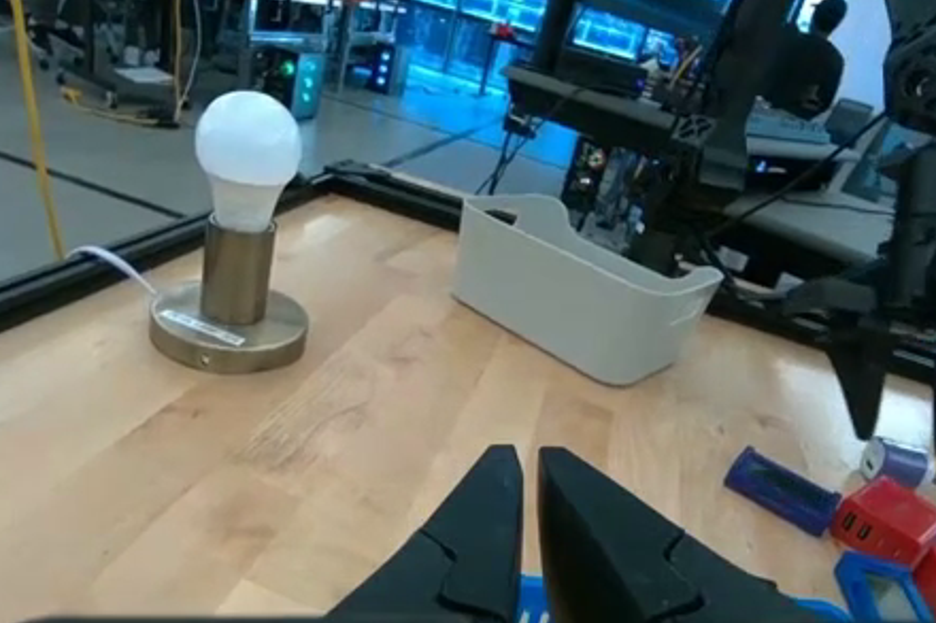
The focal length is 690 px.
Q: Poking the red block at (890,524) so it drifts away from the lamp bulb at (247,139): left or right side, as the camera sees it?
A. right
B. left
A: B
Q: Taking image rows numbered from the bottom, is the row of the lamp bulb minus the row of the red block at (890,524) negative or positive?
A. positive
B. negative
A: A
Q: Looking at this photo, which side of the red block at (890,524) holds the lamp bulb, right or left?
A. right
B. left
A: B
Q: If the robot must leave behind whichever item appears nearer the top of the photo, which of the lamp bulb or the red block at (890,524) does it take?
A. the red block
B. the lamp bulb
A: A
